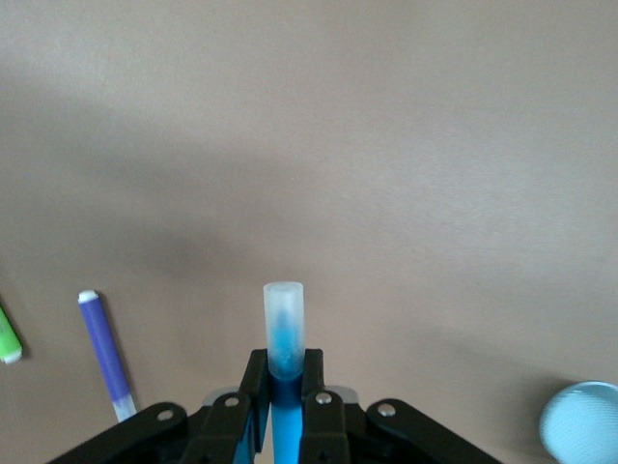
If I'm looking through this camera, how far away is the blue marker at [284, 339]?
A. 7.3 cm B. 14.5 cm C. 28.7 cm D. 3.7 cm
B. 14.5 cm
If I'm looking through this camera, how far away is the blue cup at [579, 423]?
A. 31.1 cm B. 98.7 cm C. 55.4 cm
A. 31.1 cm
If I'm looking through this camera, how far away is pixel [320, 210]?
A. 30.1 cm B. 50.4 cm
A. 30.1 cm
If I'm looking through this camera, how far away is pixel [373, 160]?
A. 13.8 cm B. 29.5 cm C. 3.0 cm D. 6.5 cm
B. 29.5 cm
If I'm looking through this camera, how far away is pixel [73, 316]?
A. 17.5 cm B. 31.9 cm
B. 31.9 cm
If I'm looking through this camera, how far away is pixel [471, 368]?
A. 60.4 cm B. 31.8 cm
B. 31.8 cm
